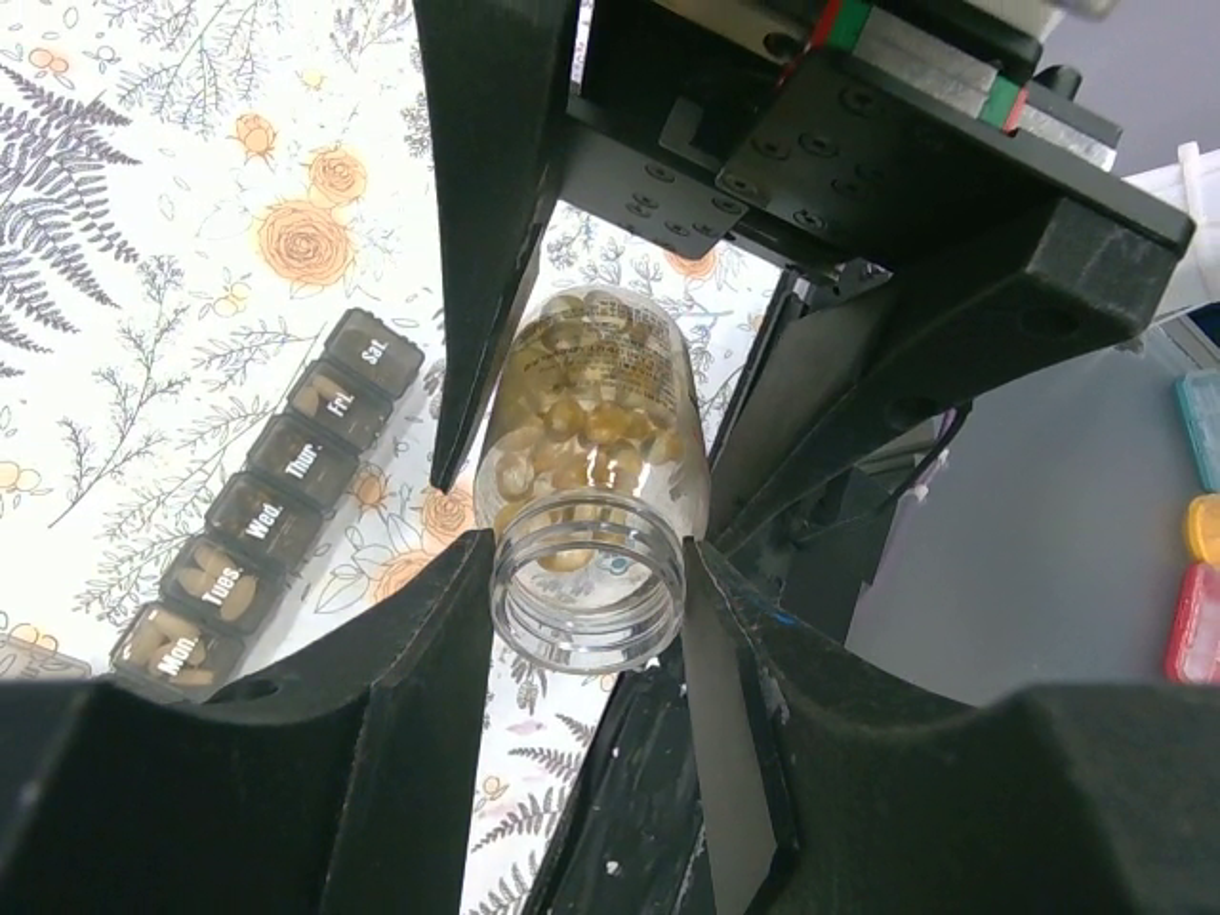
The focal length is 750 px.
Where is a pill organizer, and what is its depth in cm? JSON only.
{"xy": [187, 637], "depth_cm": 27.2}
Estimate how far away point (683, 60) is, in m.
0.128
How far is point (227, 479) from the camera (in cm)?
31.1
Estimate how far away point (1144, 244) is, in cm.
10.4
